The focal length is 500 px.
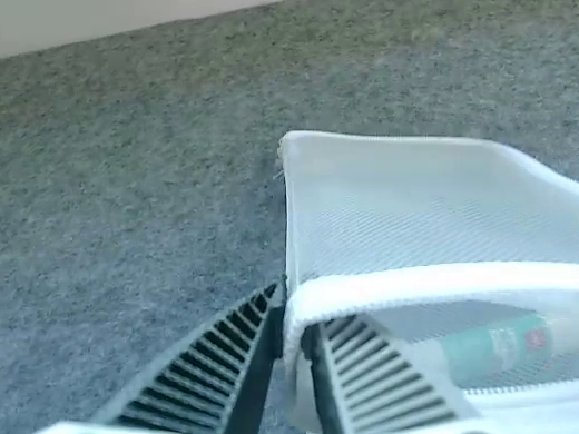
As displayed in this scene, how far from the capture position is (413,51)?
0.378 meters

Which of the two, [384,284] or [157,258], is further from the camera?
[157,258]

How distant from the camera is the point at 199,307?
0.916 feet

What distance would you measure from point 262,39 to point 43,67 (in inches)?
8.21

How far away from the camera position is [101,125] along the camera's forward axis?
1.312 feet

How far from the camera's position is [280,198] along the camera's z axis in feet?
1.030

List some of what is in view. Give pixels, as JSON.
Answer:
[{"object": "white mesh pouch", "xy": [449, 279]}, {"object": "green-and-white tube", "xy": [504, 343]}]

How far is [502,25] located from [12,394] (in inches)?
15.90

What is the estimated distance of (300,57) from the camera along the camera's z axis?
0.402 m

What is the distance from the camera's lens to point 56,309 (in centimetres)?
29.9

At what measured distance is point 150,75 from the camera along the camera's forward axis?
0.429 meters

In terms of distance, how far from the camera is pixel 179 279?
0.963ft

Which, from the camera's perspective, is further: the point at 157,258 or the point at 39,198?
the point at 39,198

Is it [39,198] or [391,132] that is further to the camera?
[39,198]

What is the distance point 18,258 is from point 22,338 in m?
0.062

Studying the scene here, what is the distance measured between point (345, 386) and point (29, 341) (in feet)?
0.842

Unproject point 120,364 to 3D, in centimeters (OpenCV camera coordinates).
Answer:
(-8.9, 7.8, 26.9)

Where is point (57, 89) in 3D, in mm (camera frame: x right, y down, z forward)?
(-202, -111, 444)
